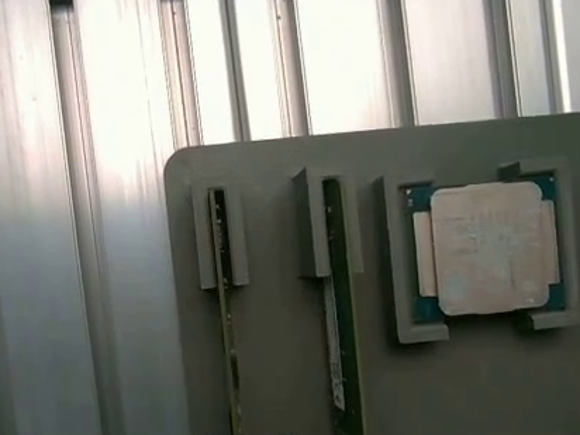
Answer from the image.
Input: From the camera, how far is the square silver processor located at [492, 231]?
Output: 18.4 centimetres.
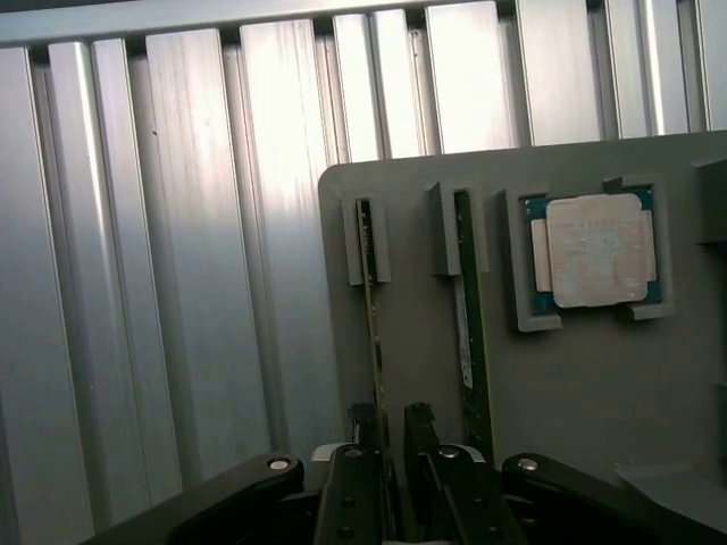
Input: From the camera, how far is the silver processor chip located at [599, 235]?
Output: 17.4 centimetres.
